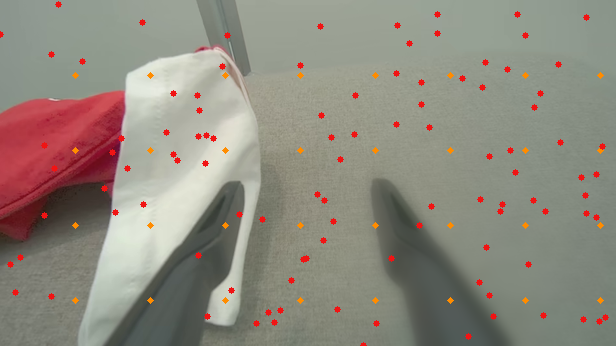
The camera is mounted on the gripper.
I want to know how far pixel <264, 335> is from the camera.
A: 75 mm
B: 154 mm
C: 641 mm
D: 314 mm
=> B
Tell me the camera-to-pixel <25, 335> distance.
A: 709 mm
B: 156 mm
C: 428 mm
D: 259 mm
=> B
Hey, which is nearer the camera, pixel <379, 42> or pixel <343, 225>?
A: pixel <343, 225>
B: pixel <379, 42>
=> A
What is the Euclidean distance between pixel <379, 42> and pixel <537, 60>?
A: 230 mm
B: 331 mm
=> B
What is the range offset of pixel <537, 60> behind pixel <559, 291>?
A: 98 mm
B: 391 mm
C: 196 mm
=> C
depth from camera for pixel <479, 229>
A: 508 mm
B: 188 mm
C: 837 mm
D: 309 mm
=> B
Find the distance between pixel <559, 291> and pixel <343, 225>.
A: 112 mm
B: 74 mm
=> A
